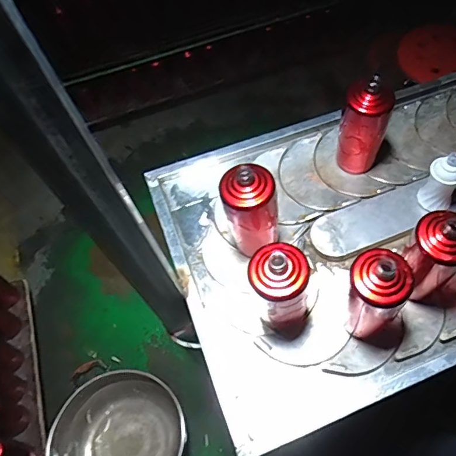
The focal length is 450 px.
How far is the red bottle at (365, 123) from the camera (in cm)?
80.8
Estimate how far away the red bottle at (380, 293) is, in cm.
64.8
